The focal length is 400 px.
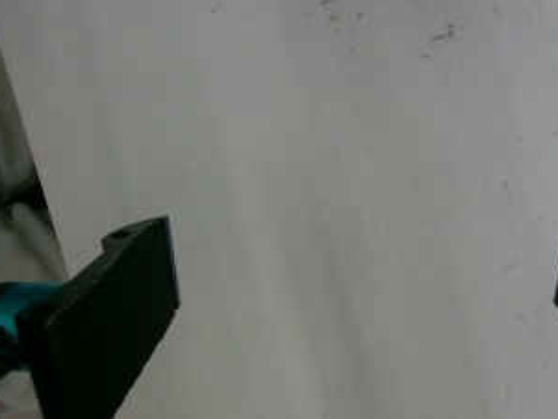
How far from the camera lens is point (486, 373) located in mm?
201

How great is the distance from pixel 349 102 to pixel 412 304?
0.116 meters

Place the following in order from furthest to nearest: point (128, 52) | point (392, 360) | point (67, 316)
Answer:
point (128, 52), point (392, 360), point (67, 316)

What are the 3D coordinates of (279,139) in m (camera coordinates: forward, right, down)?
(0.224, 0.001, -0.038)

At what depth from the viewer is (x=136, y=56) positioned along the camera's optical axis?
23.7cm

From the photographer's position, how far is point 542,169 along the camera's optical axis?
20.9 cm

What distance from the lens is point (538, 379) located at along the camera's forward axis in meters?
0.198

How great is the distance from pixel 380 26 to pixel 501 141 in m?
0.095

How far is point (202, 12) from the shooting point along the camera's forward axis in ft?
0.774

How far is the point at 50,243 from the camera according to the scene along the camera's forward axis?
36.6 centimetres

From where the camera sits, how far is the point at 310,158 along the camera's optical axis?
221 mm

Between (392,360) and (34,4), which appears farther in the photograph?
(34,4)

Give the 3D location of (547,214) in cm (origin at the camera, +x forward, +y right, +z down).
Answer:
(20.6, 14.8, 0.3)

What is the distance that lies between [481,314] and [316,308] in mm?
88

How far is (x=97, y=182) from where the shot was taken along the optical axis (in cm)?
23.1

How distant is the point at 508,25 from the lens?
0.218 meters

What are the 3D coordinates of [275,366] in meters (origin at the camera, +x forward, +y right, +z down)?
(0.212, -0.001, 0.081)

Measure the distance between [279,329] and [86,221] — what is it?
119 millimetres

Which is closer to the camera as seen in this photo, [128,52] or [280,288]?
[280,288]

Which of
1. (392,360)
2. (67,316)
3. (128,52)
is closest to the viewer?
(67,316)

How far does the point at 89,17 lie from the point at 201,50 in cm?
6.8

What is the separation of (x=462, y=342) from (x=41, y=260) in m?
0.332

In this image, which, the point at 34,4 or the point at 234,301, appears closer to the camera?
the point at 234,301
